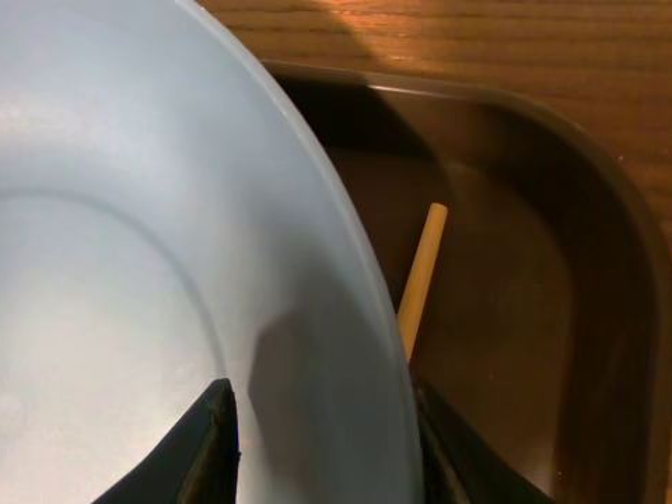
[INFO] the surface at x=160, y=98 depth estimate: 9.9 centimetres
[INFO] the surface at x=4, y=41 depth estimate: 10.4 centimetres
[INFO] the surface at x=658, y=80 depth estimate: 11.6 centimetres
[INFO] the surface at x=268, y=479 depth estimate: 10.4 centimetres
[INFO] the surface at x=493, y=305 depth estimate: 11.0 centimetres
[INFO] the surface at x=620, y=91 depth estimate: 11.6 centimetres
